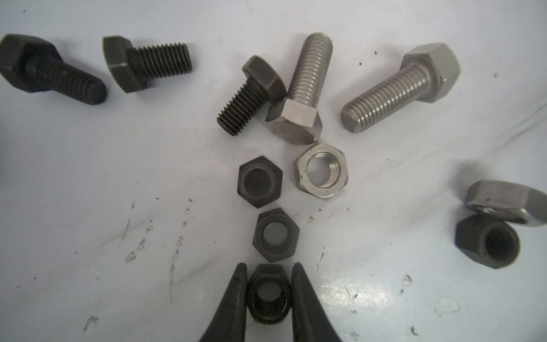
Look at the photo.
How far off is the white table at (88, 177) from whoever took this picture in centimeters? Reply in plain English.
The estimated depth of the white table at (88, 177) from the camera is 9.8 cm.

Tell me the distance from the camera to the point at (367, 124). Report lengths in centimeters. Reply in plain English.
The range from the camera to the point at (367, 124) is 9.3 cm.

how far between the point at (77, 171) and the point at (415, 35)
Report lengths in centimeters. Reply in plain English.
Taking depth into account, the point at (77, 171) and the point at (415, 35) are 19.7 cm apart.

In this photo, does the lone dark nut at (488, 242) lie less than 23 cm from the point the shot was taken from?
yep

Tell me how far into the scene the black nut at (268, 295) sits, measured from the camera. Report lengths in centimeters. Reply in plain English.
The camera is separated from the black nut at (268, 295) by 9.3 cm.

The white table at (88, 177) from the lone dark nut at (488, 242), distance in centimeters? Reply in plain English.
The actual distance between the white table at (88, 177) and the lone dark nut at (488, 242) is close to 20.1 cm.

